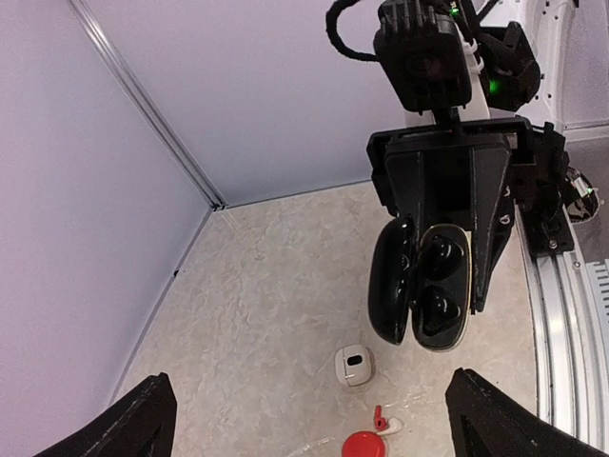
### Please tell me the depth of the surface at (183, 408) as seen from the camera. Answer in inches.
Around 18.5in.

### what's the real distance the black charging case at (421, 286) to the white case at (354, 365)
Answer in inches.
Around 11.7in.

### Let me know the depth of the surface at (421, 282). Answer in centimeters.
Around 13.0cm.

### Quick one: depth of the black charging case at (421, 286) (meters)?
Around 0.129m.

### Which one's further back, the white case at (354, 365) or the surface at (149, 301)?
The surface at (149, 301).

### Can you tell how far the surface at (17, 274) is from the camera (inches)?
Around 17.7in.

